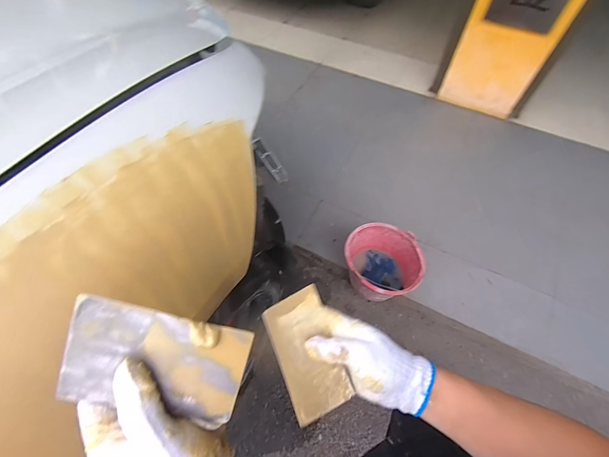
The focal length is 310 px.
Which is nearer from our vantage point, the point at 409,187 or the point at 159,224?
the point at 159,224

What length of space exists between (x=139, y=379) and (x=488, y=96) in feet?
6.72

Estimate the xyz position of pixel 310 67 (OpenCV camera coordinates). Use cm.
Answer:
(3.9, -104.7, 199.3)

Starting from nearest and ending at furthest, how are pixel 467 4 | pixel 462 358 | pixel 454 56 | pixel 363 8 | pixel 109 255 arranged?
pixel 109 255, pixel 462 358, pixel 467 4, pixel 454 56, pixel 363 8

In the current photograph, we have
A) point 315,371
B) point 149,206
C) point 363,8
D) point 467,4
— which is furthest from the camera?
point 363,8

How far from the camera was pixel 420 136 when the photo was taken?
1689 millimetres

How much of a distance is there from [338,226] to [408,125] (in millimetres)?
736

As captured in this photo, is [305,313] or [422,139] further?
[422,139]

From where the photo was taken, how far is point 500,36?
1.50m

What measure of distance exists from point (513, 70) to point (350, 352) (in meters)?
1.87

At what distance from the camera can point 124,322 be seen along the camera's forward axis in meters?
0.24

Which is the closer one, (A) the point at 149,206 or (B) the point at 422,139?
(A) the point at 149,206

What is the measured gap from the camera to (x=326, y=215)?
1510mm

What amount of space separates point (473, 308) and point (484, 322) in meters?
0.07

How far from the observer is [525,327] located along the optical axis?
1.27 m

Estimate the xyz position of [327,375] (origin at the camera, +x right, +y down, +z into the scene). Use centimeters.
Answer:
(2.8, 17.4, 36.2)

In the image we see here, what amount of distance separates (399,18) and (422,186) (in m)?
1.12

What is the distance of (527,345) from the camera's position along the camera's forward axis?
125.2 centimetres

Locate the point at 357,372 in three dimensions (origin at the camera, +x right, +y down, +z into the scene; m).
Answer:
(0.058, 0.157, 0.334)

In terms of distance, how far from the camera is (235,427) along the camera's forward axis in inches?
42.56

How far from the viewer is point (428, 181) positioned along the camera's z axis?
5.382 ft

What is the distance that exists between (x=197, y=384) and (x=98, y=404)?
71mm

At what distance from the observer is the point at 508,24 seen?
1.46m
